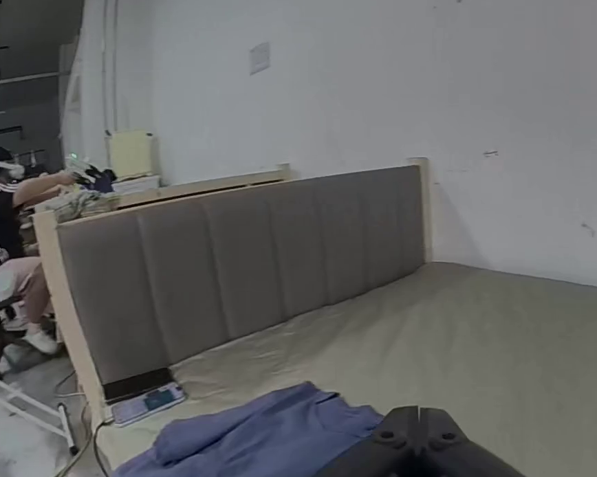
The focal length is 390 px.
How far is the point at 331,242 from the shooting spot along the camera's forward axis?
1153 mm

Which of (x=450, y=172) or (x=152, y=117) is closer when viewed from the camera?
(x=450, y=172)

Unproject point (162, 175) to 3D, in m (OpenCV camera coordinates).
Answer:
(-1.127, -0.501, 3.128)

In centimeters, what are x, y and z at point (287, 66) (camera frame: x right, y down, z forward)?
(-8.5, -78.4, 171.7)

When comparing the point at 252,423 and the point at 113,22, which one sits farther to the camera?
the point at 113,22

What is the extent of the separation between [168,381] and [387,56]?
122.7cm

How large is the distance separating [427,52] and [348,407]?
1124mm

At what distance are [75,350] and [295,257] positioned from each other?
0.60m

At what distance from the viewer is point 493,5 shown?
0.95m

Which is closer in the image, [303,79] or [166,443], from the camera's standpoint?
[166,443]

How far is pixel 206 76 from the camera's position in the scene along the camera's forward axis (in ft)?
7.55

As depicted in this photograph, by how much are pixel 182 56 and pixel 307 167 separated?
1.50 metres

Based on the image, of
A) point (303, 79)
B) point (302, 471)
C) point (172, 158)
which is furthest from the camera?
point (172, 158)

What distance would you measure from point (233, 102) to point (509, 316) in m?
1.81

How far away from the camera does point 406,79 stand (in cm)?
126.3

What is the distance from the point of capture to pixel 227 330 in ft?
3.13

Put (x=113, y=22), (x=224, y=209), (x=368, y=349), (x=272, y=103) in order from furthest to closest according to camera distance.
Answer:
(x=113, y=22) > (x=272, y=103) > (x=224, y=209) > (x=368, y=349)

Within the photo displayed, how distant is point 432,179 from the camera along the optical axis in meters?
1.27

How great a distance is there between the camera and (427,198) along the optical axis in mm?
1301

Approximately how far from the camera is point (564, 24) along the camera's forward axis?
80.8cm

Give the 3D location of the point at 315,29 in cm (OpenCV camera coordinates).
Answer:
(2.7, -88.6, 154.3)

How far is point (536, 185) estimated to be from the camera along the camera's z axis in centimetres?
99.0

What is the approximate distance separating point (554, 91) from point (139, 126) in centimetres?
332.9
